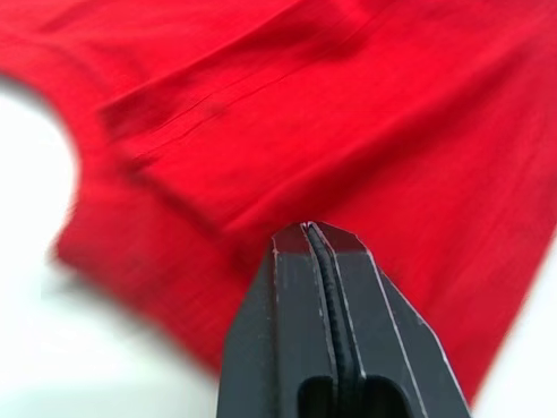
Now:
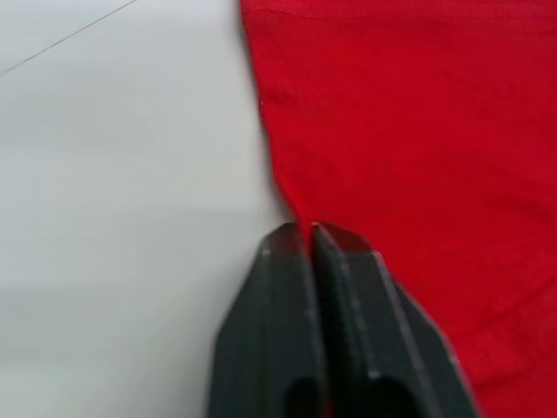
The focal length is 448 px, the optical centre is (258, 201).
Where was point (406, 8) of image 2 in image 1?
out of view
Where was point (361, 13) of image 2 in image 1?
out of view
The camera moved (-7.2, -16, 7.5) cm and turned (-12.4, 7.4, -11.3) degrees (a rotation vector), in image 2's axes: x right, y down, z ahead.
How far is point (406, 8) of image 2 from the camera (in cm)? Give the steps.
In image 1: out of view, so can't triangulate
Estimated depth ≈ 13.4 cm
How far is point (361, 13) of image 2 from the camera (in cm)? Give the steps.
In image 1: out of view, so can't triangulate
Estimated depth ≈ 13.2 cm
